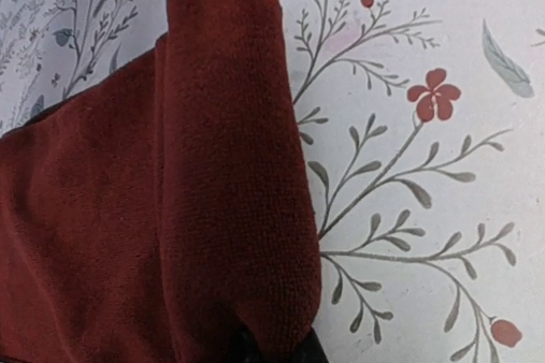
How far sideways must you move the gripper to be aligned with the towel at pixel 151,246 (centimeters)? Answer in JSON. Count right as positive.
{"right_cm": -4.6}

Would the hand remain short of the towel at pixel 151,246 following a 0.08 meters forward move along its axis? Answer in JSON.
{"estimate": false}

